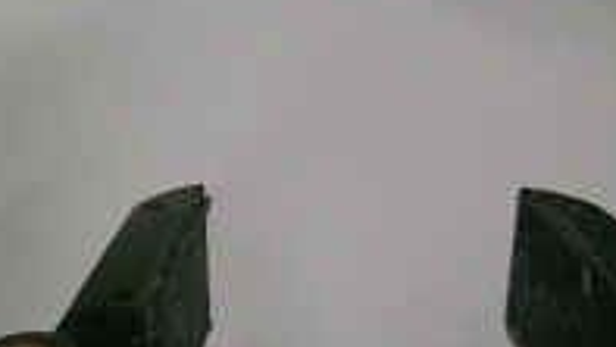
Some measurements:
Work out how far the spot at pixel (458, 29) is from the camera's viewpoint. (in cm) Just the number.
24.8

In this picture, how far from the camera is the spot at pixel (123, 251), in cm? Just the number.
8.6

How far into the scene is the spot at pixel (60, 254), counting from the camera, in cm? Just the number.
16.0

